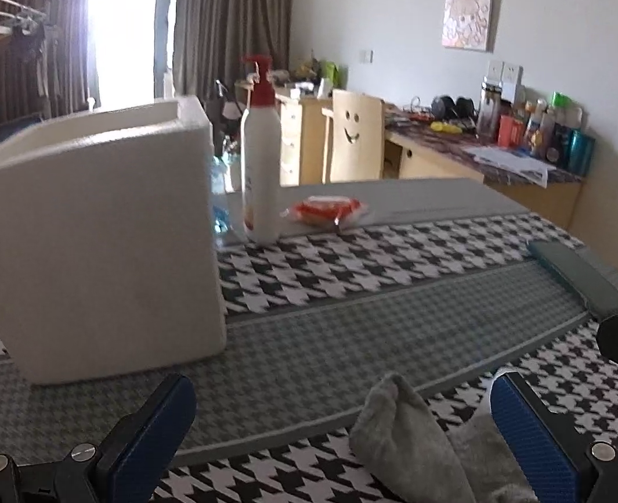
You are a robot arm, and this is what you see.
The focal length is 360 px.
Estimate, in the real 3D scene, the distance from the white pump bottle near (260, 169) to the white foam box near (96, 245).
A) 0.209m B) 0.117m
A

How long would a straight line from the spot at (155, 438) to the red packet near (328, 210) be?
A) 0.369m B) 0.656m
A

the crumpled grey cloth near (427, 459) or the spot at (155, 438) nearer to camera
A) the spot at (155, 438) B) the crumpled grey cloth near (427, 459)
A

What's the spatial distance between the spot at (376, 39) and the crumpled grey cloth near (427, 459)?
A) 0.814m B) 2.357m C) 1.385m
B

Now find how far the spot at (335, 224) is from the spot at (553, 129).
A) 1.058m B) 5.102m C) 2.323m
A

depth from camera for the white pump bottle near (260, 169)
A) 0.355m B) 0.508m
A

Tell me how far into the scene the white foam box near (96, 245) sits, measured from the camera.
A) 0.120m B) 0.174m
B

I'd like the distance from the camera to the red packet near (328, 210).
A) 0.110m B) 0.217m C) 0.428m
C

